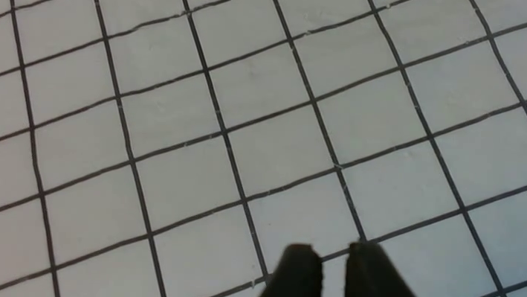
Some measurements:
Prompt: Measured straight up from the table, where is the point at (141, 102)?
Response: 0.000 m

